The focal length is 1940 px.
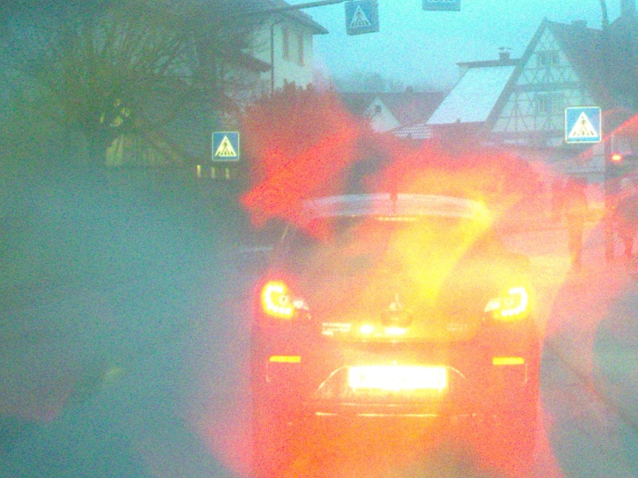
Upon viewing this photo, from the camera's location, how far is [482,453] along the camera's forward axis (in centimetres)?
1001

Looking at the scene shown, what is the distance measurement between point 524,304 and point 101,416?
3.69m

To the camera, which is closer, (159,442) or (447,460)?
(447,460)

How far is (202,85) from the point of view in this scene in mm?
50433

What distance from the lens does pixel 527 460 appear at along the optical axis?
33.1 ft

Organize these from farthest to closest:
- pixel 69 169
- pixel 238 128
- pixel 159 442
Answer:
pixel 69 169, pixel 238 128, pixel 159 442

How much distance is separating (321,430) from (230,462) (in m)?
0.50

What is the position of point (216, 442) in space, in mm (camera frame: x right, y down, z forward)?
(-524, 1039, 9998)

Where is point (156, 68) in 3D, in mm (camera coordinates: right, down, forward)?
(-3476, -3625, 41481)

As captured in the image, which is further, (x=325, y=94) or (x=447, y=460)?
(x=325, y=94)

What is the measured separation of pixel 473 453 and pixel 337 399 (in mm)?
753

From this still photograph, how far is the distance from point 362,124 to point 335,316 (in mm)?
50313

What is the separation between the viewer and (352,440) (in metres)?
10.0

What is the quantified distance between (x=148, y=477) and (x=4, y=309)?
13213 mm

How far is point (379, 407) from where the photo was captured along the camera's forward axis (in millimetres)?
10039

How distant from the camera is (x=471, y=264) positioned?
10.1m

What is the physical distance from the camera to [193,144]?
5050cm

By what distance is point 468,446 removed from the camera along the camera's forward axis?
32.8 feet

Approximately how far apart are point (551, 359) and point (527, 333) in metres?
0.18

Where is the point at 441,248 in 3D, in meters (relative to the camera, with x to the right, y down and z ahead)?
(0.64, 0.05, 10.12)

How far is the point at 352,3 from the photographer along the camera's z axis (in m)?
48.8

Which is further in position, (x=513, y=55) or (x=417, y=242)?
(x=513, y=55)

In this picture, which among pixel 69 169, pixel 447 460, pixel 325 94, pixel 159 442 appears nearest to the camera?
pixel 447 460
